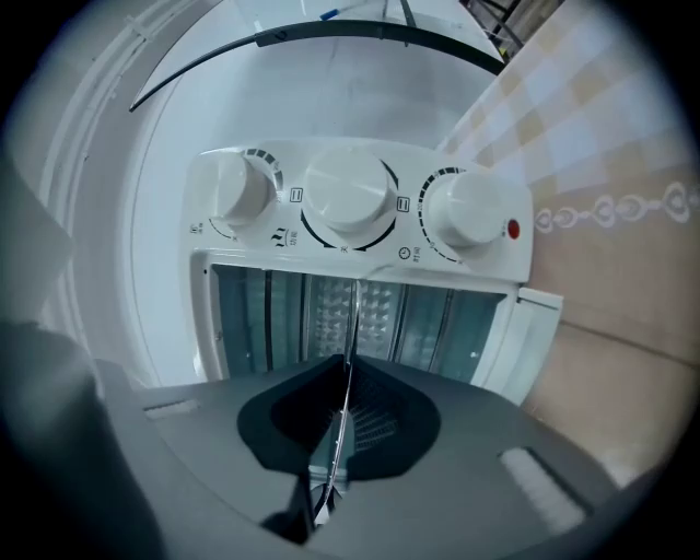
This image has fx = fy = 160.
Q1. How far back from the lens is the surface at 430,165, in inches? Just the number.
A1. 2.9

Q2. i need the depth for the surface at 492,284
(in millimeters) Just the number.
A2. 86

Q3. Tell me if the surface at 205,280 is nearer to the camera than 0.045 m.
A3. nope

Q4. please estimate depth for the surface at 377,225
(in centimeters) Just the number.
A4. 7.8

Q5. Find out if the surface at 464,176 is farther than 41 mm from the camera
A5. yep

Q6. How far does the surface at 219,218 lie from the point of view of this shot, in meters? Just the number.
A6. 0.068

